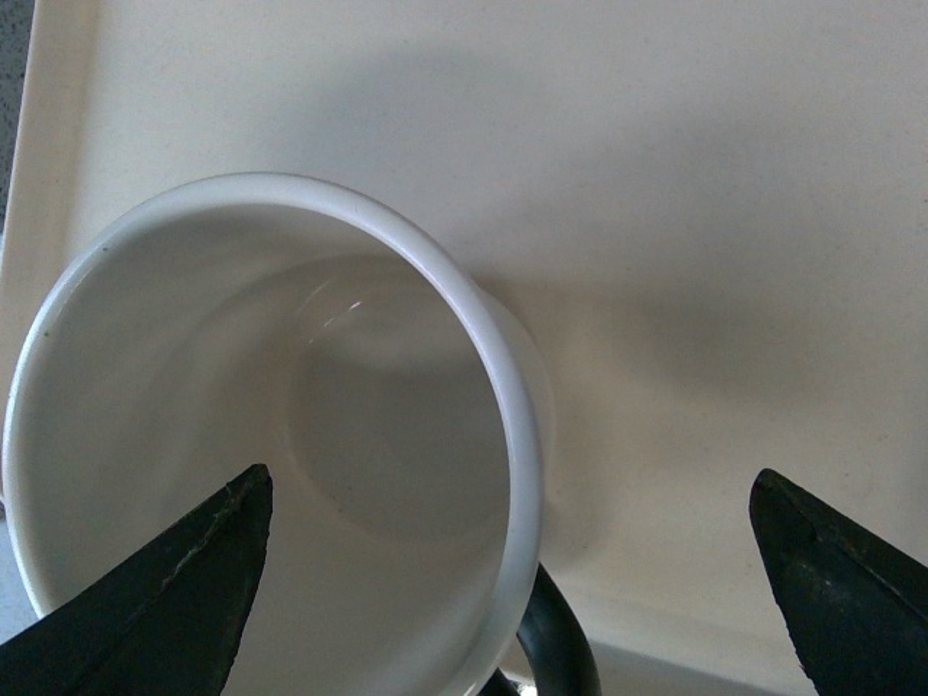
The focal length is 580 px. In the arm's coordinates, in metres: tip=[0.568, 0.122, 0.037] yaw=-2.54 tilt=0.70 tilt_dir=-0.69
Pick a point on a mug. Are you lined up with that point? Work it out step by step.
Mug: at (255, 318)
Spot straight below the gripper: (509, 484)
Gap right in the image ~ -0.071 m
Gap up in the image ~ 0.038 m
Image right, in the arm's axes = (cos(yaw), sin(yaw)) = (cos(-2.54), sin(-2.54)) = (-0.824, -0.566)
Image up, in the arm's axes = (-sin(yaw), cos(yaw)) = (0.566, -0.824)
Move = gap right * image right + gap up * image up = -0.071 * (-0.824, -0.566) + 0.038 * (0.566, -0.824) = (0.080, 0.009) m
New position = tip + move = (0.568, 0.122) + (0.080, 0.009) = (0.648, 0.131) m
Length of the move = sqrt(0.080**2 + 0.009**2) = 0.081 m
Lined up (within 0.02 m)? 0.081 >= 0.02, so no
